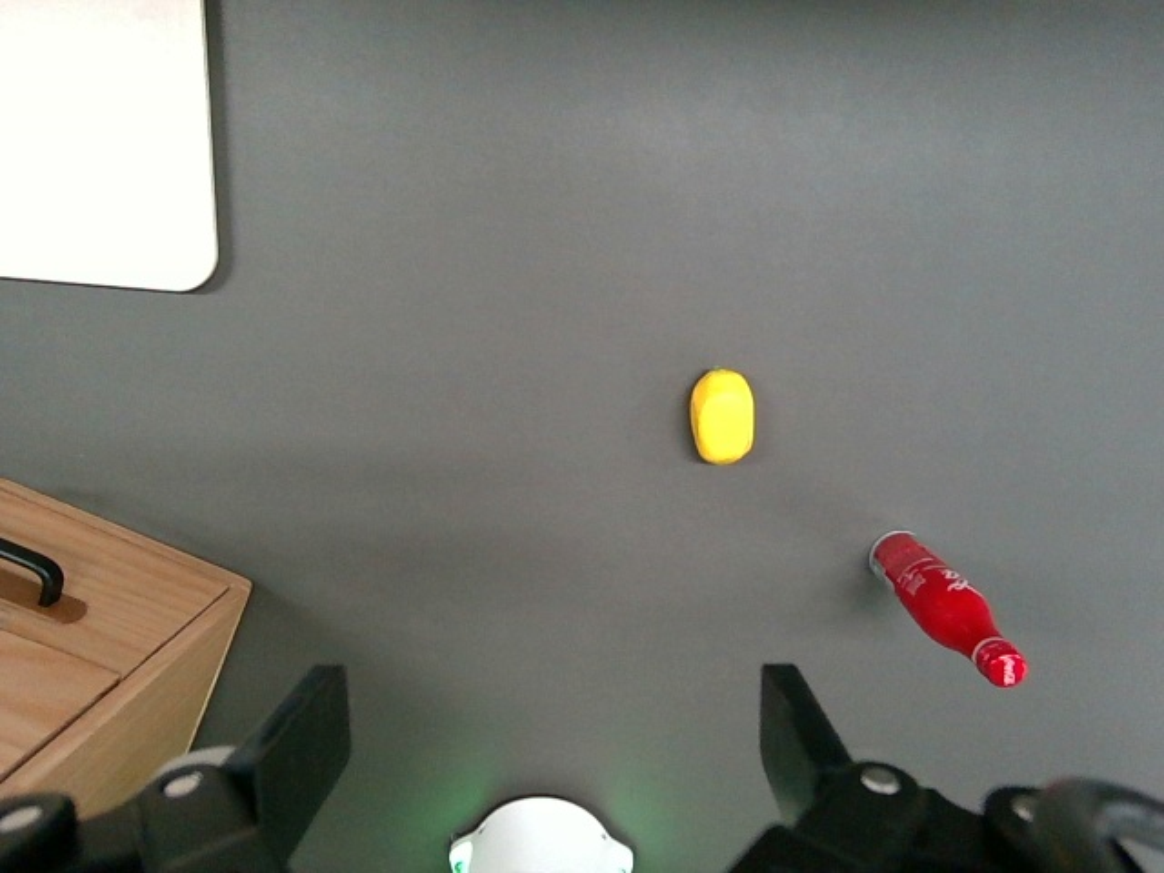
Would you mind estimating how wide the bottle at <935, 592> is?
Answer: Approx. 0.048 m.
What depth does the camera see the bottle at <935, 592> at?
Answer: Approx. 0.535 m.
